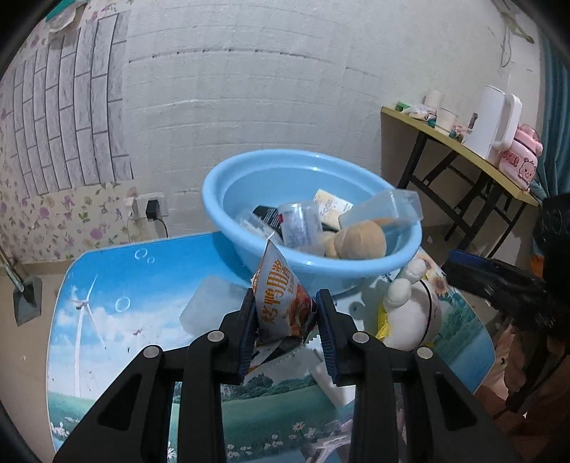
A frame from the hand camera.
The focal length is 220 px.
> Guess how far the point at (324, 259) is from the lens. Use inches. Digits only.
6.0
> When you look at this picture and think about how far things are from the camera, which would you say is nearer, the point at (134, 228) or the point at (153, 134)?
point at (153, 134)
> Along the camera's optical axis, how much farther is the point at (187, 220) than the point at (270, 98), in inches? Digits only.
8.3
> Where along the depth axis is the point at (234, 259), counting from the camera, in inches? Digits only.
10.7
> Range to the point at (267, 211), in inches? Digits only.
12.2
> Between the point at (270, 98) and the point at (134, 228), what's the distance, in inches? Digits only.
27.1
